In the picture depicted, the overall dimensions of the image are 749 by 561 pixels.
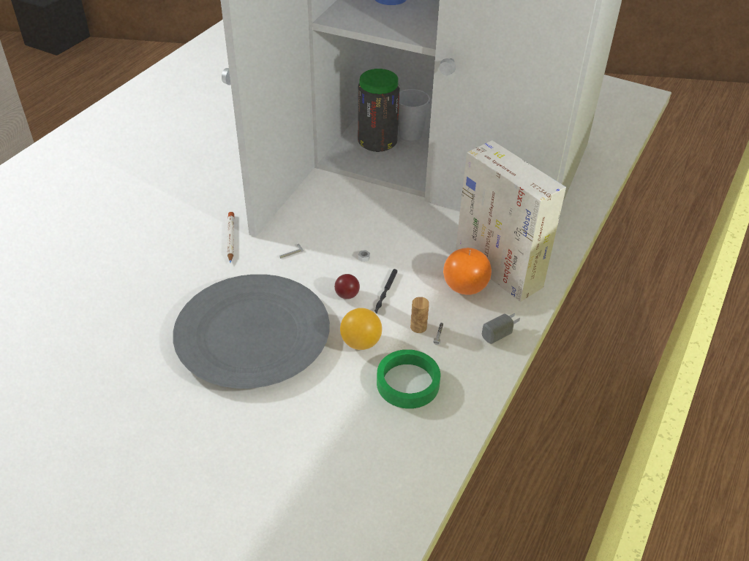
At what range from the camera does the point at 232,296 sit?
4.397ft

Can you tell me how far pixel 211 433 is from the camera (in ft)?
3.776

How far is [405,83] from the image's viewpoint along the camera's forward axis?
178.5 cm

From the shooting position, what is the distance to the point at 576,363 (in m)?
2.491

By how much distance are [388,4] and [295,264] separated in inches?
19.88

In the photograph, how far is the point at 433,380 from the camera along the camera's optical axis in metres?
1.197

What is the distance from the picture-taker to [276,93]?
1373mm

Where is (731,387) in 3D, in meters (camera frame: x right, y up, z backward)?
(1.084, -0.326, -2.432)

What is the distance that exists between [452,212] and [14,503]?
2.917ft

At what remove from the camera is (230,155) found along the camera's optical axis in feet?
5.416

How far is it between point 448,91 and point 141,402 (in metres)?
0.714

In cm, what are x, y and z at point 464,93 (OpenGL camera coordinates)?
(15.2, 31.8, -135.7)

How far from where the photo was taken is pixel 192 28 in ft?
12.758

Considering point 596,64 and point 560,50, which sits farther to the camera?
point 596,64

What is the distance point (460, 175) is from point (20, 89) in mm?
2853

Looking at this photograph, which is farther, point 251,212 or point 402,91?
point 402,91

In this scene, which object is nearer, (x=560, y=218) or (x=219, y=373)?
(x=219, y=373)
